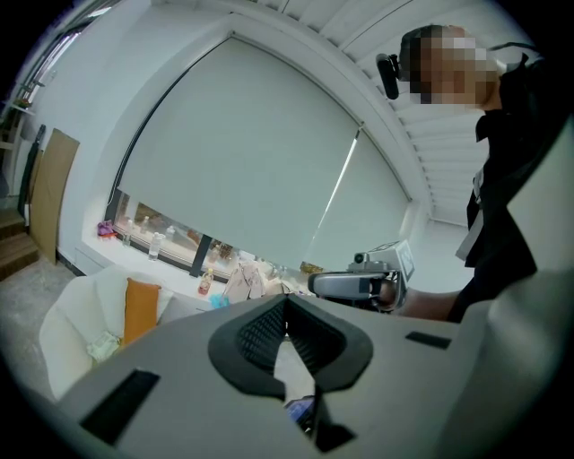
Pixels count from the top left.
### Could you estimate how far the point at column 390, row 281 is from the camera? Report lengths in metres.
0.164 m

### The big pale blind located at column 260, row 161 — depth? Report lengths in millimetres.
992 mm

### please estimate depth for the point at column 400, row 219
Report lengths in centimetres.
195.1 cm

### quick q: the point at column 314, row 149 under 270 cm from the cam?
yes

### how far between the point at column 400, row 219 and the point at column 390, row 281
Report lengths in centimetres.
255.5 cm

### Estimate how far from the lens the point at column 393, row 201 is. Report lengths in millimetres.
1771 mm

